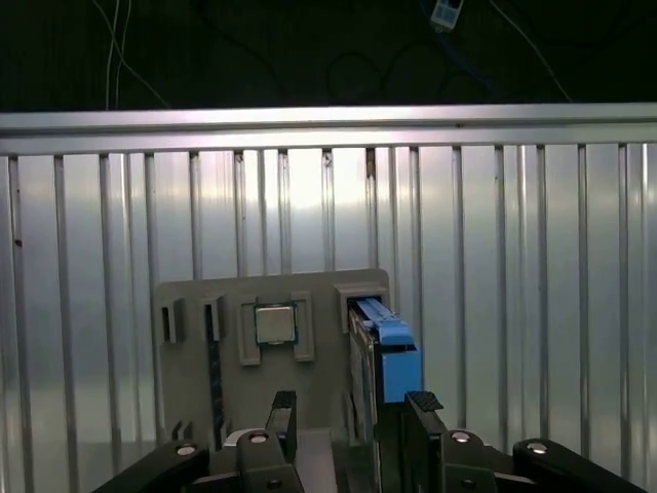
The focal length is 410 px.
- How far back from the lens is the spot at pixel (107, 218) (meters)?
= 0.367
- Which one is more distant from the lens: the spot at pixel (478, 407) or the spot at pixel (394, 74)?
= spot at pixel (394, 74)
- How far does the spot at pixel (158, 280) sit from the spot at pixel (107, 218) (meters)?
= 0.074
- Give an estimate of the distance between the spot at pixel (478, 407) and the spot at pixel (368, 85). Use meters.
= 1.027
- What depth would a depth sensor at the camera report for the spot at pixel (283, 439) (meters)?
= 0.115
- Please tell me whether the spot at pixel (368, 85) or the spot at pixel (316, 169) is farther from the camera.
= spot at pixel (368, 85)
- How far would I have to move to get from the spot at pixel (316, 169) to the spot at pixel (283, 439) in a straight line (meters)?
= 0.286
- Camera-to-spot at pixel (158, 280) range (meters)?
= 0.368
